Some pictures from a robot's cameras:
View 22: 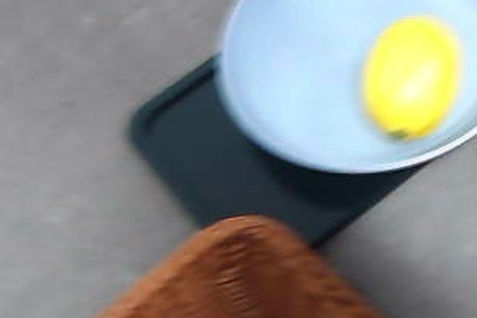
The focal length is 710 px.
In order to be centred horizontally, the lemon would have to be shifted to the left.
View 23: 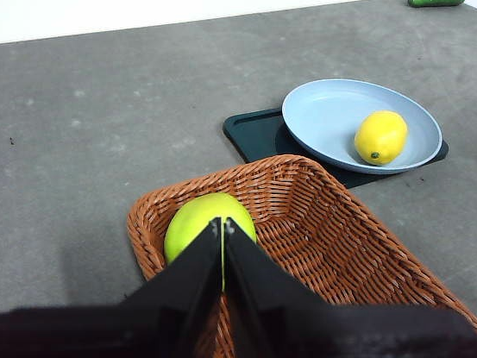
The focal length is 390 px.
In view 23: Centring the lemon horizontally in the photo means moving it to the left.
